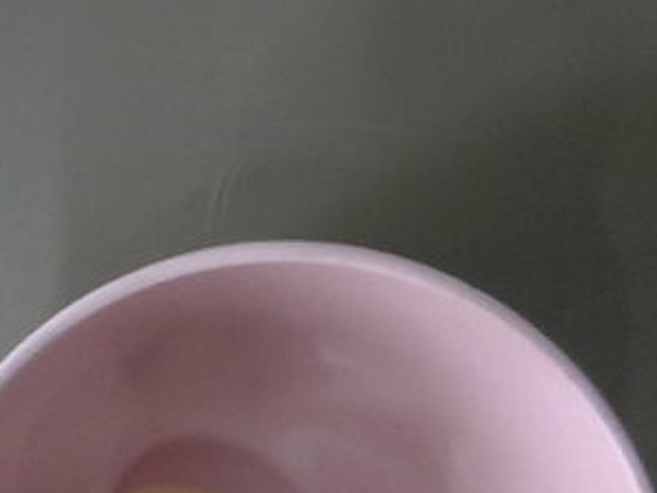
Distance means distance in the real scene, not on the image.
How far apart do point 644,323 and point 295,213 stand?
8.2 centimetres

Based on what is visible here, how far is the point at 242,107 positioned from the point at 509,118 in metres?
0.059

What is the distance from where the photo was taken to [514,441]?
0.207m

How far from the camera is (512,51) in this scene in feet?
0.744

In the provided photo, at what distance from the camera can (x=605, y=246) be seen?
9.20 inches

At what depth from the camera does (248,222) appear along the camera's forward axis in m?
0.225

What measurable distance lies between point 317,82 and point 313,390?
0.067 m

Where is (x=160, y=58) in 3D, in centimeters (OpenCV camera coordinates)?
(-3.7, -4.1, 21.9)

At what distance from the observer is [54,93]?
0.716 feet

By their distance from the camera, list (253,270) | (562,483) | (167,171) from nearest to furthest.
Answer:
(253,270), (562,483), (167,171)

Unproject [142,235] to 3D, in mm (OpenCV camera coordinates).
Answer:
(-41, -2, 223)

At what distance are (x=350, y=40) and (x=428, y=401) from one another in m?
0.079

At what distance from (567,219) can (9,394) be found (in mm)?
126

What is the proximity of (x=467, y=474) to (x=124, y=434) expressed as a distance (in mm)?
73

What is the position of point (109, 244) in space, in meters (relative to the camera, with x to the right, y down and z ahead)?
(-0.048, 0.000, 0.222)

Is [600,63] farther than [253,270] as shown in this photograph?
Yes

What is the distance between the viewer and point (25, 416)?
18.4 centimetres

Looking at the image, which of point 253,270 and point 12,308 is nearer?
point 253,270

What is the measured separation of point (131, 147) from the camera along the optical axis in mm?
221

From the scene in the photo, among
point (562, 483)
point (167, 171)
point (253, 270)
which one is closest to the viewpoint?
point (253, 270)

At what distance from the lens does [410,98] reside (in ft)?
0.740

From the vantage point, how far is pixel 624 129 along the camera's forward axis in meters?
0.231
